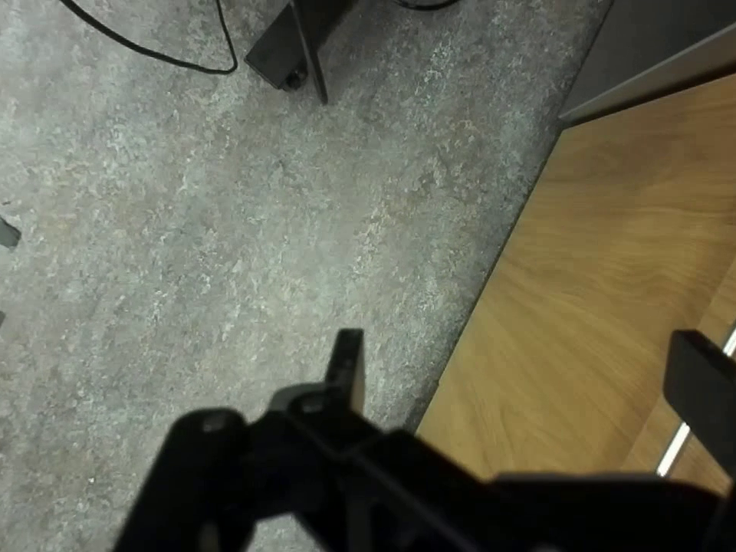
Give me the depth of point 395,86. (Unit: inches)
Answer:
38 in.
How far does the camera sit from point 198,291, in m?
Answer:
1.02 m.
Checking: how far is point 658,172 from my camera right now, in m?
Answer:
0.49 m.
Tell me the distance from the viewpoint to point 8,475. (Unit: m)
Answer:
1.08 m.
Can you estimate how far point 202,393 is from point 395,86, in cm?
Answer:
65 cm.
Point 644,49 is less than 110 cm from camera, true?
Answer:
Yes.
